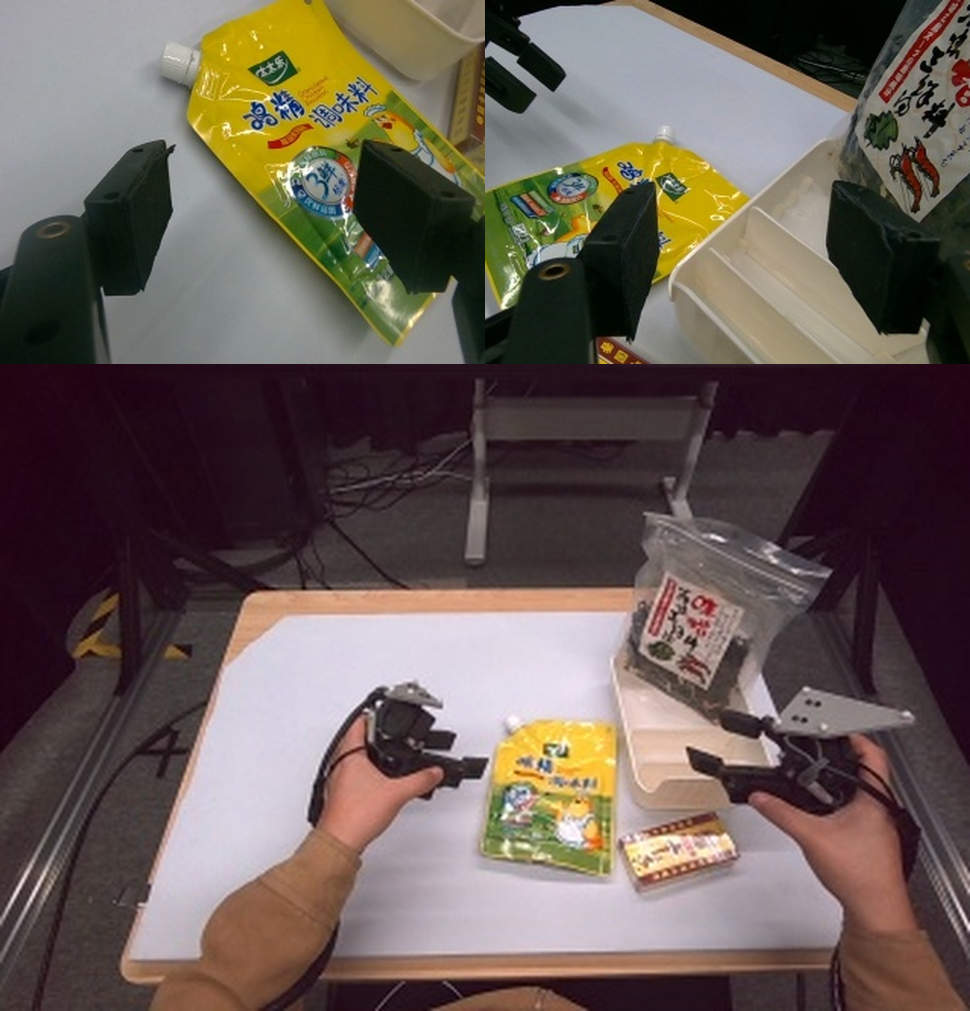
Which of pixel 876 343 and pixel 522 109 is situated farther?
pixel 522 109

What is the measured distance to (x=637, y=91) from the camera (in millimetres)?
424

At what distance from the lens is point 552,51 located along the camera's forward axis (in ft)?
1.538

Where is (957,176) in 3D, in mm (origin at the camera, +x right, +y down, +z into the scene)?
(119, -3, 174)

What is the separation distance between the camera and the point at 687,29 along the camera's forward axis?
1.965 feet

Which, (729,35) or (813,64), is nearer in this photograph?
(729,35)

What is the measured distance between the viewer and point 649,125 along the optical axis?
381 millimetres

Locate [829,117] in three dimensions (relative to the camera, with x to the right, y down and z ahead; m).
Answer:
(0.132, -0.084, 0.432)

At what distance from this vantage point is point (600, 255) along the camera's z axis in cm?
6.7

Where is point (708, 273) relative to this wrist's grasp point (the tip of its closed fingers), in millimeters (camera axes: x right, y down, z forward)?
(-18, 56, 112)

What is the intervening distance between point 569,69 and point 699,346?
40.2 cm

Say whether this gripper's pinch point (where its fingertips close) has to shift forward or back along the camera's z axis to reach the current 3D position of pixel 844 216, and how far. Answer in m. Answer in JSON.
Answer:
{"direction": "back", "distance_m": 0.023}

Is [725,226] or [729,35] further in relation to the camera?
[729,35]

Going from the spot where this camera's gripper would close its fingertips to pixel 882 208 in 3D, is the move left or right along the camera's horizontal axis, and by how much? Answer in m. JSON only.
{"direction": "right", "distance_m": 0.033}

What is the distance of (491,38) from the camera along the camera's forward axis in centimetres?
27.4

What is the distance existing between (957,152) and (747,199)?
166mm

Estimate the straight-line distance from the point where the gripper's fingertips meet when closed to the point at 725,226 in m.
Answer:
0.120

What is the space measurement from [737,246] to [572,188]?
150 mm

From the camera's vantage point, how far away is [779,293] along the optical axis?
25.3 cm

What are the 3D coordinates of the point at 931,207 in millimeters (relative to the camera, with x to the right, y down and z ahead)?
(114, 14, 188)

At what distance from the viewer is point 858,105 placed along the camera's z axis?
272mm

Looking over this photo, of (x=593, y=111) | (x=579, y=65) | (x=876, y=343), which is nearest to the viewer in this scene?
(x=876, y=343)

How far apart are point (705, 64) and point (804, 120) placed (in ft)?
0.581

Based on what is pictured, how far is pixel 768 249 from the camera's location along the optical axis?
24.8 cm

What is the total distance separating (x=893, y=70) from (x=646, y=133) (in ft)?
0.823

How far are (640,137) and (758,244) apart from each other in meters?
0.191

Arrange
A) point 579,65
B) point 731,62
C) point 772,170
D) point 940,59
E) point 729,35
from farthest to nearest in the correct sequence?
point 729,35 > point 731,62 > point 579,65 > point 772,170 > point 940,59
